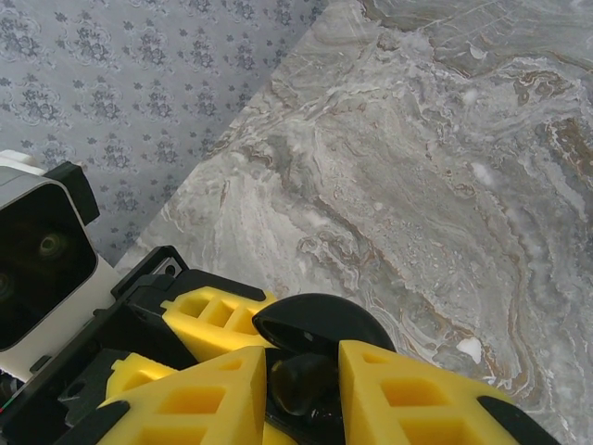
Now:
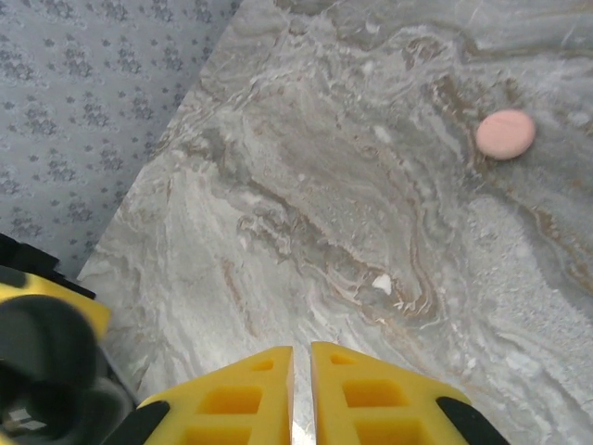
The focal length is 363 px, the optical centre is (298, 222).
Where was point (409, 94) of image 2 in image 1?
[519, 132]
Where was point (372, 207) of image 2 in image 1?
[464, 255]
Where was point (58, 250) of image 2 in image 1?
[99, 237]
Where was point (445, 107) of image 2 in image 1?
[566, 154]
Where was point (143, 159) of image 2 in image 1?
[197, 156]
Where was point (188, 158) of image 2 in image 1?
[248, 164]
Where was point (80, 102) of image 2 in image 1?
[146, 89]
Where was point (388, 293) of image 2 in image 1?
[477, 361]
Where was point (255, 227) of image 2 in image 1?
[318, 252]
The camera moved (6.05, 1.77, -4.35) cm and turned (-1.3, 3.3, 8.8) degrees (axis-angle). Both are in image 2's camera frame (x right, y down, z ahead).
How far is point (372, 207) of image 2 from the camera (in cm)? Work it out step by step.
In image 1: (464, 255)
Lens distortion: small
Without the rotation = (464, 255) rotated by (1.3, -3.3, -8.8) degrees = (442, 223)
Shift in x = 442 - 372 = 70 px
Pixels from centre = 442 - 298 = 144 px
Depth = (focal length * move right - pixels from centre * move ahead) / shift = (363 * 6.05 - 144 * (-4.35)) / 70 = (2196.15 - (-626.4)) / 70 = 2822.55 / 70 = 40.3 cm
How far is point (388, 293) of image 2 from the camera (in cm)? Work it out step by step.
In image 1: (477, 361)
Lens distortion: small
Without the rotation = (477, 361) rotated by (1.3, -3.3, -8.8) degrees = (468, 322)
Shift in x = 468 - 388 = 80 px
Pixels from centre = 468 - 298 = 170 px
Depth = (focal length * move right - pixels from centre * move ahead) / shift = (363 * 6.05 - 170 * (-4.35)) / 80 = (2196.15 - (-739.5)) / 80 = 2935.65 / 80 = 36.7 cm
